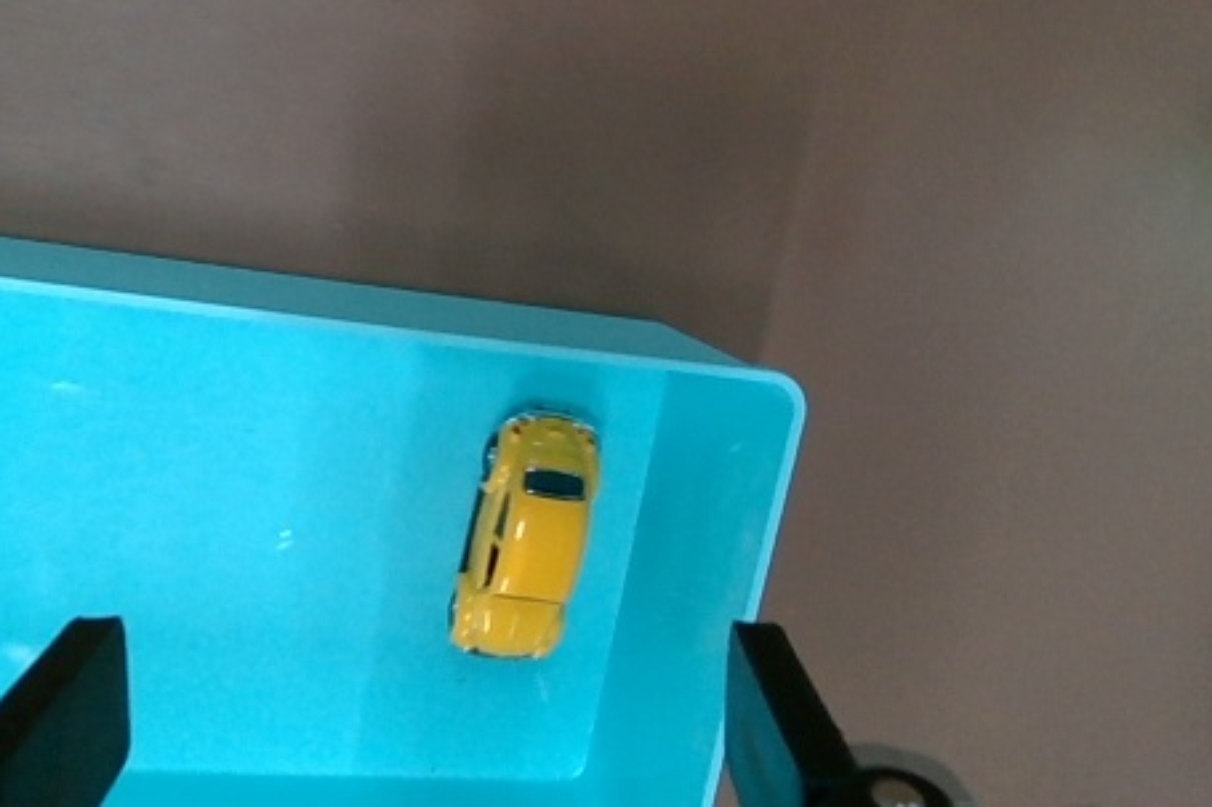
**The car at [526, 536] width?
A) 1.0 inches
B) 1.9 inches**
B

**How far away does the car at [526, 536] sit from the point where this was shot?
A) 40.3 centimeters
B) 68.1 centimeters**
A

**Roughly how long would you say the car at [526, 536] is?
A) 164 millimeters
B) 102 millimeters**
B

